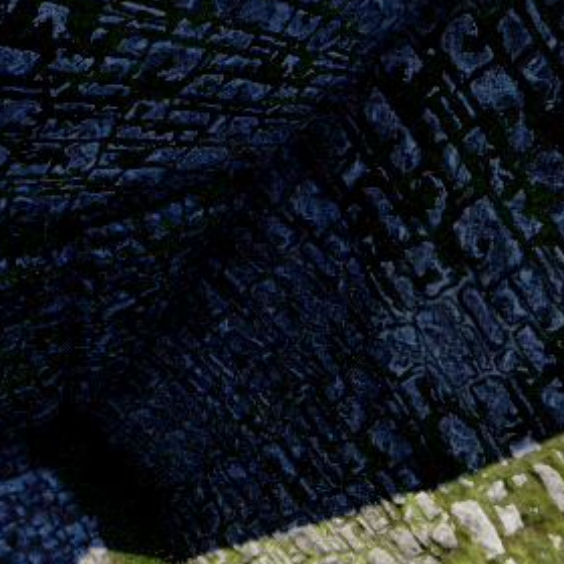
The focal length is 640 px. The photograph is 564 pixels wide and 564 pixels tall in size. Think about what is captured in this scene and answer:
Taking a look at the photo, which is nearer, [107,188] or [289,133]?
[107,188]

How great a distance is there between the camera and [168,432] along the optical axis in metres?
12.8

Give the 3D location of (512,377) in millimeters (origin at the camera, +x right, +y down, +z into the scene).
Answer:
(3449, 1479, 9536)

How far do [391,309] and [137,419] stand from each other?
5.72 m

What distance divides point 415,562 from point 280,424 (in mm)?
3507

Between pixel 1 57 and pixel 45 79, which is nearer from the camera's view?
pixel 1 57

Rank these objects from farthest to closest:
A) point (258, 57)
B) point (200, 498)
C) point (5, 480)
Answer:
point (200, 498)
point (5, 480)
point (258, 57)

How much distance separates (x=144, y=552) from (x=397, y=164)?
8.82 meters

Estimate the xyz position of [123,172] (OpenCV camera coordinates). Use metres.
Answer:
(-2.04, -1.31, 8.81)

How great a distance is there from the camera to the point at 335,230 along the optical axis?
10.9m

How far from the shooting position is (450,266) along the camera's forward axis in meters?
9.93

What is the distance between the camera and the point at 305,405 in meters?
11.5

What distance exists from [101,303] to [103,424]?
4050mm

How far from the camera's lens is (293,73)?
9.16 metres

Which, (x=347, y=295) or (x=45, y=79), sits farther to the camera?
(x=347, y=295)

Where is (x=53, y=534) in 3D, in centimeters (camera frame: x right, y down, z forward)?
(-435, 480, 1151)

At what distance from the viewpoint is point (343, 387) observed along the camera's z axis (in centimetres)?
1109

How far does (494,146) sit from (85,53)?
5468 millimetres

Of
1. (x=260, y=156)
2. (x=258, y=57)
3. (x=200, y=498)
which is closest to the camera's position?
(x=258, y=57)

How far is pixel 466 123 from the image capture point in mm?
9569

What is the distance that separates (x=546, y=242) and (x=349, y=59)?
145 inches

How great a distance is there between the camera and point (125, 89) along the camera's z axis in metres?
7.45

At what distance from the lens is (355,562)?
11.2 metres
